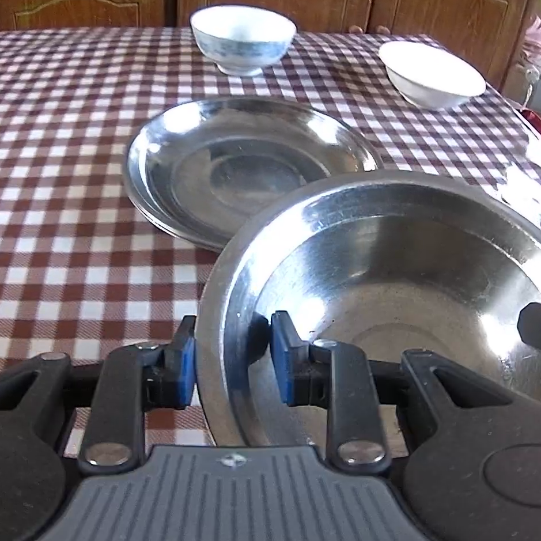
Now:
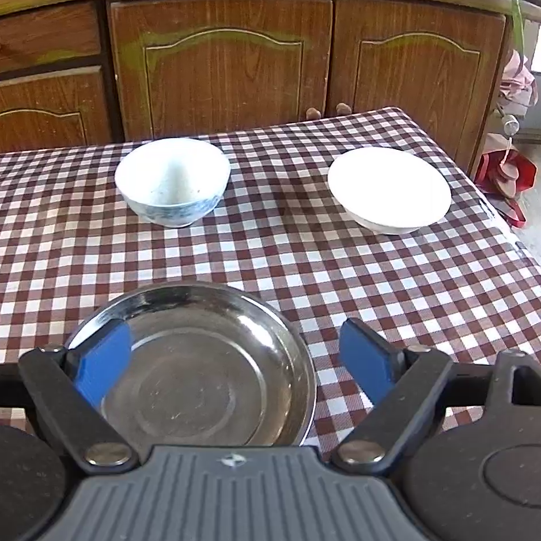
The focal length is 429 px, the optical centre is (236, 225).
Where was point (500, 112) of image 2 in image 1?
[522, 68]
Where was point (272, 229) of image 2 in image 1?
[327, 87]
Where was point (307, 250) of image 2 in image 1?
[360, 106]
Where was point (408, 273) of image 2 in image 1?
[449, 136]
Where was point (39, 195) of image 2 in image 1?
[103, 49]
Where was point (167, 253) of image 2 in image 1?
[232, 90]
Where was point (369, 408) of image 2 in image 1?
hidden
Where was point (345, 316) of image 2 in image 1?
[399, 151]
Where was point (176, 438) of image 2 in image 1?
[248, 212]
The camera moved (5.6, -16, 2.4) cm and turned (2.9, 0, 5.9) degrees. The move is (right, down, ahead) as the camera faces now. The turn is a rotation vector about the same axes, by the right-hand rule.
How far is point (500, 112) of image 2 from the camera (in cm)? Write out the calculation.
Same point in image 1: (522, 68)
Lens distortion: too large to triangulate
Depth by eye ≈ 79.3 cm
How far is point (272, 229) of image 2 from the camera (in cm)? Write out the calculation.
Same point in image 1: (327, 87)
Lens distortion: too large to triangulate
Depth by eye ≈ 49.0 cm
